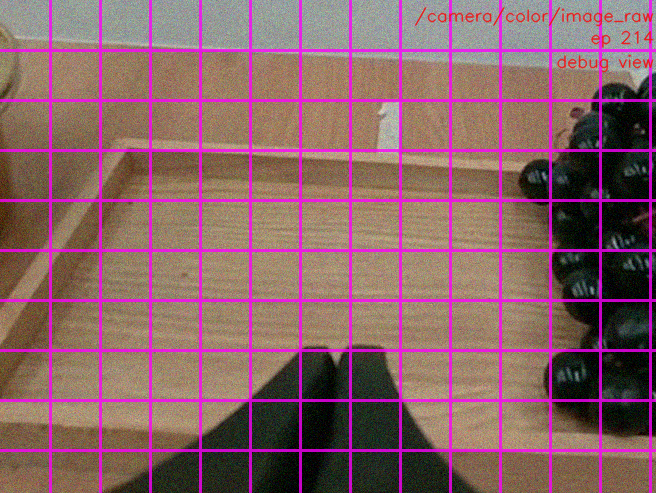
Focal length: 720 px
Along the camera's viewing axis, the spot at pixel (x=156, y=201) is thirty-five centimetres out.
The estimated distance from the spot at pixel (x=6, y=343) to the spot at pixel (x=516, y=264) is twenty centimetres.
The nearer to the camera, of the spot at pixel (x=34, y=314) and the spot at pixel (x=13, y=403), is the spot at pixel (x=13, y=403).
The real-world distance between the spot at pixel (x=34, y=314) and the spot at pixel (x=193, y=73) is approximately twenty-two centimetres.
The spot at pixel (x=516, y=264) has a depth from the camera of thirty-one centimetres.
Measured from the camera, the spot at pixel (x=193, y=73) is forty-six centimetres away.
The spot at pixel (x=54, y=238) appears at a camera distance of thirty centimetres.
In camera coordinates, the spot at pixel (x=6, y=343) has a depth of twenty-seven centimetres.
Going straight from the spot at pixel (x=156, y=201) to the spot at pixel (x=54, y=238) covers five centimetres.
